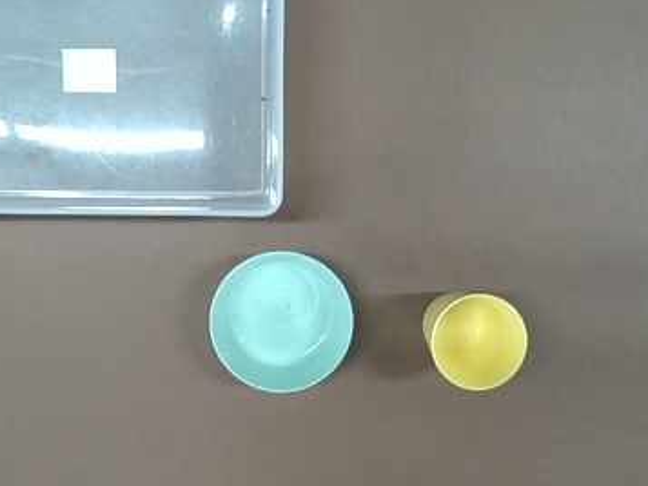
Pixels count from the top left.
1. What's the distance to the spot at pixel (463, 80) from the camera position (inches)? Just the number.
24.4
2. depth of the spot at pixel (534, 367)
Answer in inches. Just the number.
25.1
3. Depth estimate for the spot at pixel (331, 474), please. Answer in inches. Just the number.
24.9
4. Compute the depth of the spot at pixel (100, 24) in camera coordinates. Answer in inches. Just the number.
23.4
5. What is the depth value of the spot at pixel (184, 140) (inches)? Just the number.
23.9
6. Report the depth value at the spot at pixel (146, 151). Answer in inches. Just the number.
23.8
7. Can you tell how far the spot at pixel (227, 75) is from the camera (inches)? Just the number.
23.8
